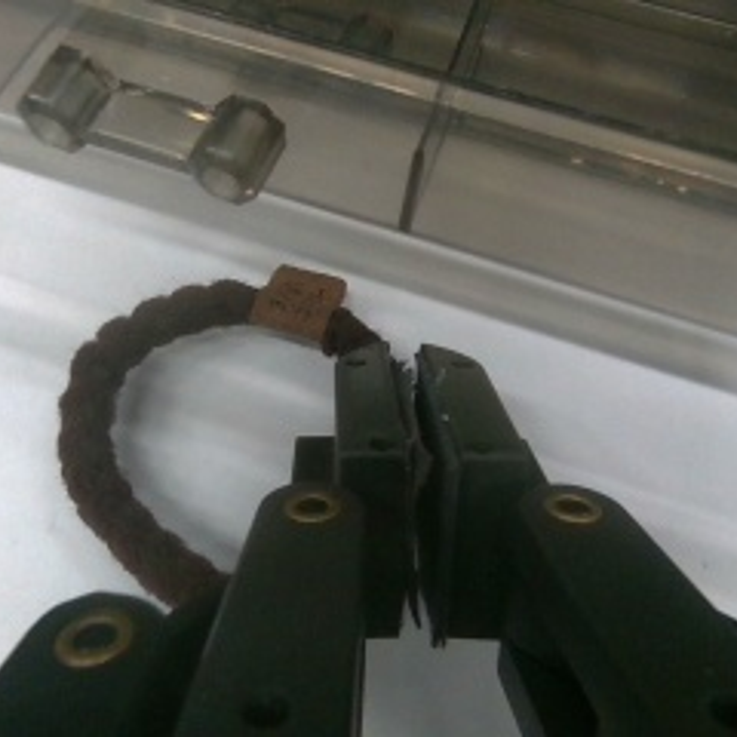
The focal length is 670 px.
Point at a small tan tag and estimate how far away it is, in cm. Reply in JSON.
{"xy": [296, 305], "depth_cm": 10.5}
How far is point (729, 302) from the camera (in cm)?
9.3
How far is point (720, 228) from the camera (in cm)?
8.1
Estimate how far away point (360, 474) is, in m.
0.07
